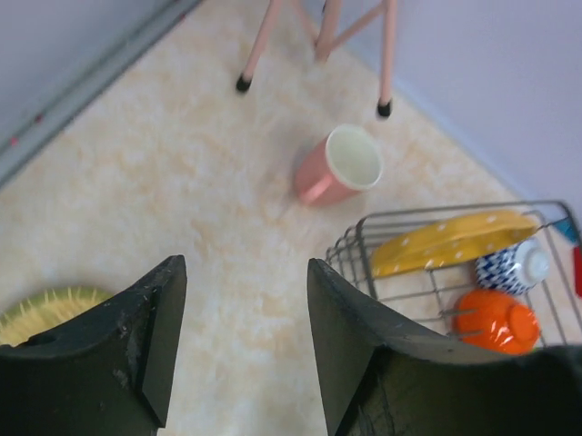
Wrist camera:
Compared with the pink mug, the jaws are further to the left in the image.
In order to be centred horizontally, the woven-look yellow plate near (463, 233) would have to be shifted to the left.
